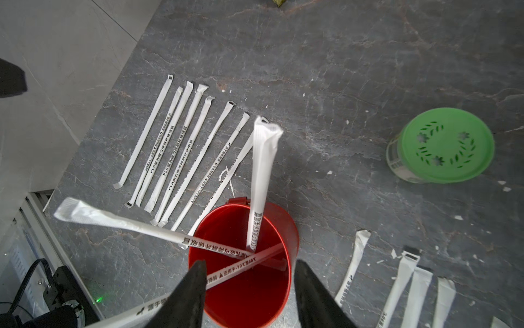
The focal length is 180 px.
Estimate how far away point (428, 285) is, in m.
0.201
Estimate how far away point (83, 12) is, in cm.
37.2
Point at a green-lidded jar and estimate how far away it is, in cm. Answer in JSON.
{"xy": [442, 144], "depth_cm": 17.7}
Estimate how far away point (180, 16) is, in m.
0.380
